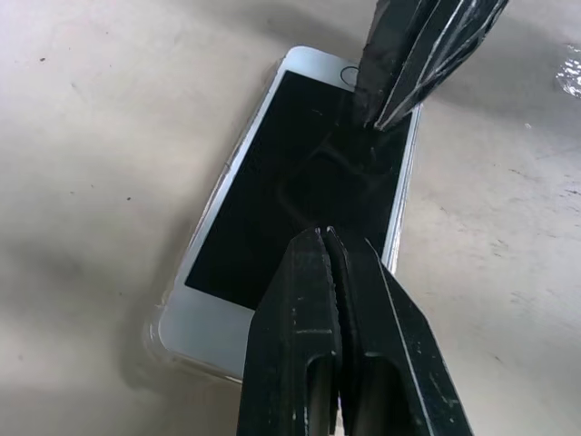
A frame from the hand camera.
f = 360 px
the white smartphone at x=300, y=182 z-depth - 5 in.
depth reading for the point at x=305, y=196 - 5 in.
nearest to cam (the point at x=219, y=108|the point at x=237, y=239) - The point at x=237, y=239.
